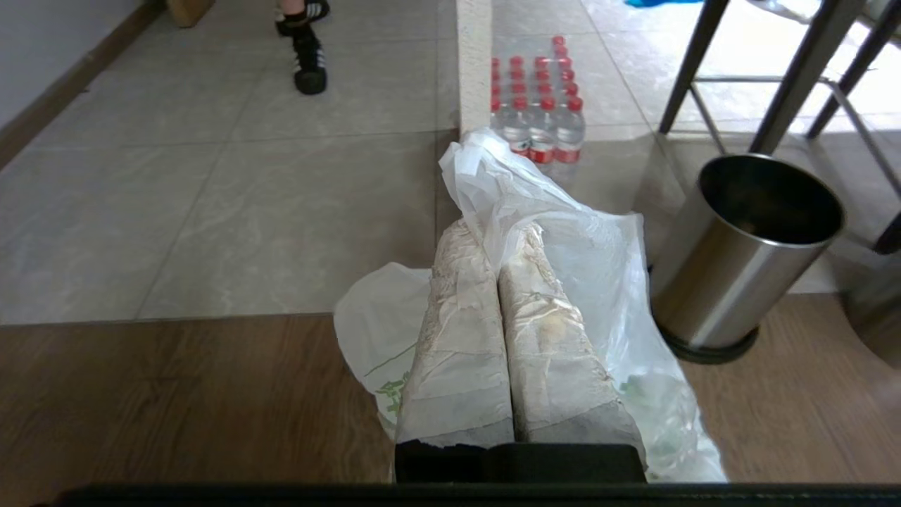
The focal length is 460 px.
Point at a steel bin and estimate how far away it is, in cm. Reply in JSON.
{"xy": [746, 254], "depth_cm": 62.5}
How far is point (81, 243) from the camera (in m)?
1.057
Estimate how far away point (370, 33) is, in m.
1.772
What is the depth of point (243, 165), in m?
1.239
